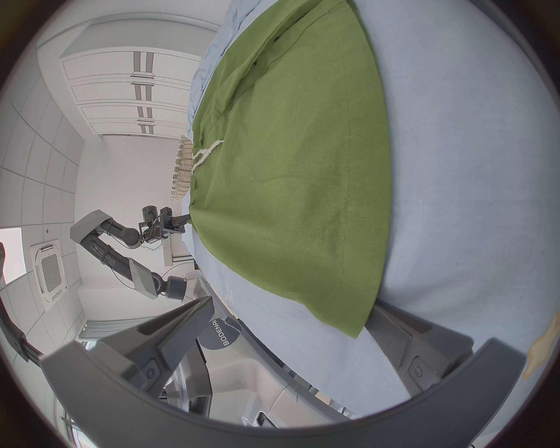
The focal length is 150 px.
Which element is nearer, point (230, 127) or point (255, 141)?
point (255, 141)

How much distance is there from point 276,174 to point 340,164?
0.059m

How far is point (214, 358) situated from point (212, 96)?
488 mm

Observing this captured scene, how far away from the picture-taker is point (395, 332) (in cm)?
4.5

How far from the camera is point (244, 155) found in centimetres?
17.3

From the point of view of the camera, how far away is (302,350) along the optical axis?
0.354 ft

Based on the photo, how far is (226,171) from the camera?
0.197 m

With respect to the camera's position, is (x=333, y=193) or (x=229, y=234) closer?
(x=333, y=193)

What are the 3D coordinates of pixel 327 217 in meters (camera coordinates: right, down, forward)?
(0.028, -0.004, 0.087)

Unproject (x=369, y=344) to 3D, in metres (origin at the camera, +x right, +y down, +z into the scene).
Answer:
(0.053, 0.070, 0.066)

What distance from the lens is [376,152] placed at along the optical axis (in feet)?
0.207

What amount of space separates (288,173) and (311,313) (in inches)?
4.01

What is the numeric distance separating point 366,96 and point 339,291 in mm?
114

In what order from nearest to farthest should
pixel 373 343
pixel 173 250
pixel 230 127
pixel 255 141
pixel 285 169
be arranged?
1. pixel 373 343
2. pixel 285 169
3. pixel 255 141
4. pixel 230 127
5. pixel 173 250

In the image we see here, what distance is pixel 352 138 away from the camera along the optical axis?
0.073m

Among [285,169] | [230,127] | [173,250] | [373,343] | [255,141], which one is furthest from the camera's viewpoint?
[173,250]

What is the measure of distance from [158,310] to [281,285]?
13.135ft

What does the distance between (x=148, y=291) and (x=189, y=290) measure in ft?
0.427

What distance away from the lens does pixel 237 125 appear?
0.184 m

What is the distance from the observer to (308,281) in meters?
0.096

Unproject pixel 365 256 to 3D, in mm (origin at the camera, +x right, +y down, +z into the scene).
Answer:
(44, 16, 71)

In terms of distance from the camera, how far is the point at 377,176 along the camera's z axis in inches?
2.52

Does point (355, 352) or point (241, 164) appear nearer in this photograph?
point (355, 352)
